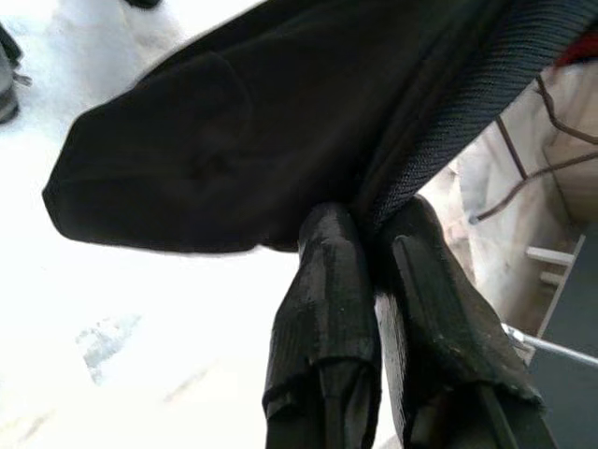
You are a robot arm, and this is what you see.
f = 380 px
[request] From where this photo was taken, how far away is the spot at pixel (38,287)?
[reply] Roughly 0.655 m.
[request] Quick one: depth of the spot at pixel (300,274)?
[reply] Roughly 0.067 m.
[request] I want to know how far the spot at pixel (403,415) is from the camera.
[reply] About 0.065 m.
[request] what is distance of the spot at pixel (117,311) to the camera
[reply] Around 0.719 m.
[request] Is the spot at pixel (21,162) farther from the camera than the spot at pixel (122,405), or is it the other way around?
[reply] Farther: the spot at pixel (122,405)
